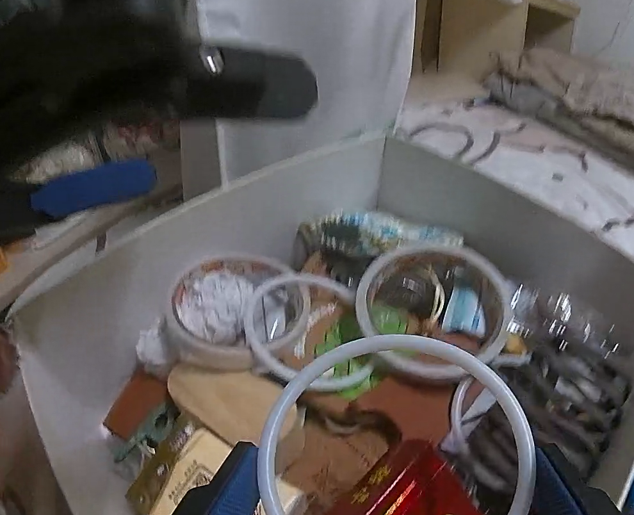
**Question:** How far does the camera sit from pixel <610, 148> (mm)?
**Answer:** 604 mm

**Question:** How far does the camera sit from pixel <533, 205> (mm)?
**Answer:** 251 mm

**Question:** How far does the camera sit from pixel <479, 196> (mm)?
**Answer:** 283 mm

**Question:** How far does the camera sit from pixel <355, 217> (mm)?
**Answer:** 267 mm

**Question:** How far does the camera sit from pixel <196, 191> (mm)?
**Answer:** 388 mm

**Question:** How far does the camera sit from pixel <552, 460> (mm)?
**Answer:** 81 mm

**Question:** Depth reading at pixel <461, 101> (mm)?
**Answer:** 749 mm

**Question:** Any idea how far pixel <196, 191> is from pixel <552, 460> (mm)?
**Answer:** 379 mm

